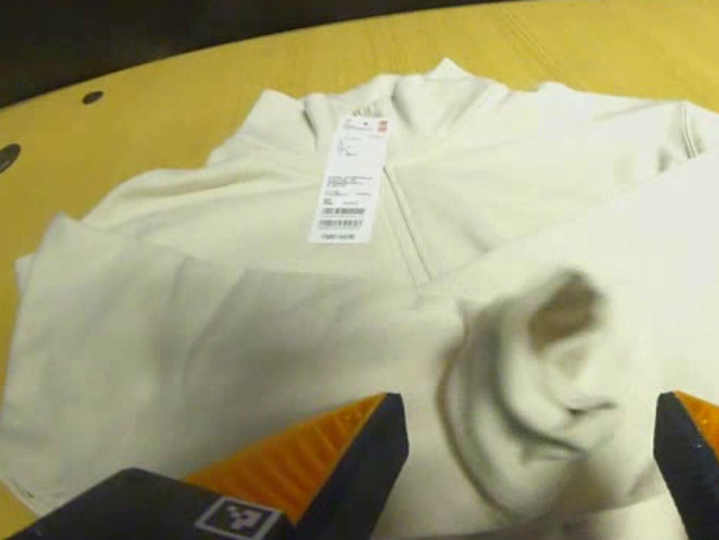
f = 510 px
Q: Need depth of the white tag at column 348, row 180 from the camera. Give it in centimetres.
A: About 30.9cm.
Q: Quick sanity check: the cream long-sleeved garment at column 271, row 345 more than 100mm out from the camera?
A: Yes.
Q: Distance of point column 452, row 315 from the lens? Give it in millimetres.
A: About 225mm.
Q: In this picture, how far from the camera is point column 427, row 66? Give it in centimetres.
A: About 39.6cm.
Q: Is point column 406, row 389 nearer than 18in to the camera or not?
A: Yes.
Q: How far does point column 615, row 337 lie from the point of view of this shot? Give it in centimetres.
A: About 19.5cm.
